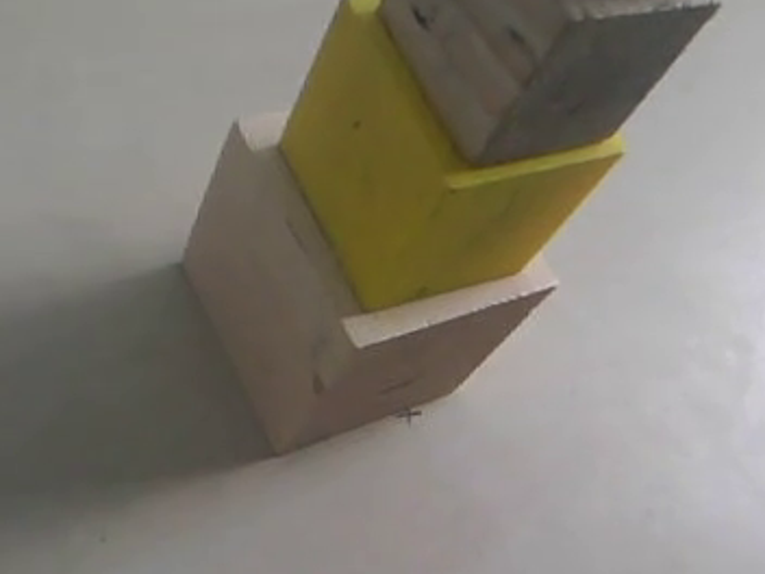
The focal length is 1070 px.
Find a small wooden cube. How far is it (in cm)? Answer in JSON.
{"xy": [327, 366], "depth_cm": 31.5}
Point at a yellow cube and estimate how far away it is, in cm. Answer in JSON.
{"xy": [422, 225], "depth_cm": 27.2}
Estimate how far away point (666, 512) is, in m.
0.423
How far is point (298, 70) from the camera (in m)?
0.438
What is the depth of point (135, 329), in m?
0.362
